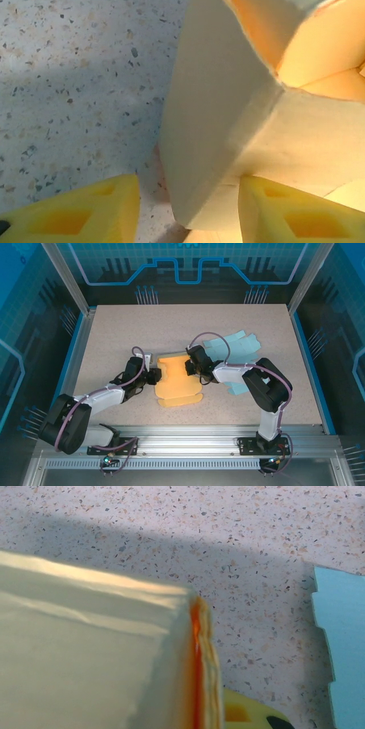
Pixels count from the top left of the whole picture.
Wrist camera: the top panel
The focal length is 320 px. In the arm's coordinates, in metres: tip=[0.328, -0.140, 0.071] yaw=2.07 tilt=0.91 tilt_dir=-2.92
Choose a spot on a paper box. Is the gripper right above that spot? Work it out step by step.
Paper box: at (249, 85)
Spot straight below the gripper: (147, 196)
Gap right in the image ≈ 0.003 m
Gap up in the image ≈ 0.021 m
Image right, in the arm's axes = (cos(yaw), sin(yaw)) = (cos(2.07), sin(2.07)) = (-0.479, 0.878)
Image up, in the arm's axes = (-sin(yaw), cos(yaw)) = (-0.878, -0.479)
Move = gap right × image right + gap up × image up = 0.003 × (-0.479, 0.878) + 0.021 × (-0.878, -0.479) = (-0.020, -0.007) m
New position = tip + move = (0.328, -0.140) + (-0.020, -0.007) = (0.308, -0.147) m
Length of the move = √((-0.020)² + (-0.007)²) = 0.021 m
Lined up (within 0.02 m)? 0.021 ≥ 0.02, so no
